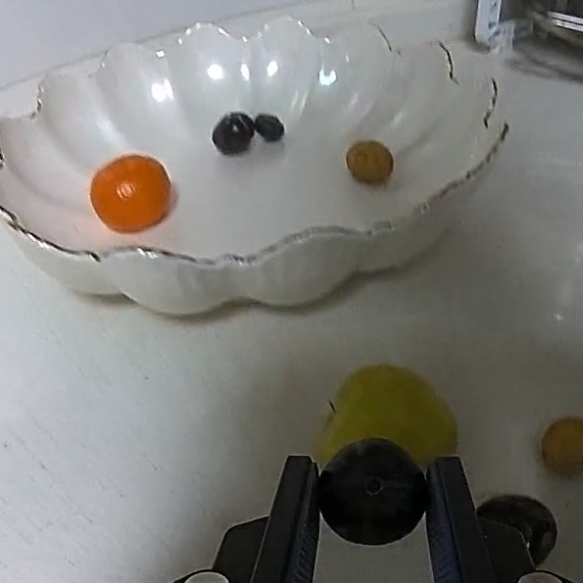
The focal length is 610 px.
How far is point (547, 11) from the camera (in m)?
0.44
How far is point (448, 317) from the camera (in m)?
0.28
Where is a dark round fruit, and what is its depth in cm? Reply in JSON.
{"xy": [369, 488], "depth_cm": 11.4}
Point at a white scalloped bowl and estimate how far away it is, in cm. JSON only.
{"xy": [331, 90], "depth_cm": 38.8}
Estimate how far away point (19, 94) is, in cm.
35.2
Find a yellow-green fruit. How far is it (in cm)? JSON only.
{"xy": [380, 400], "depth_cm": 18.9}
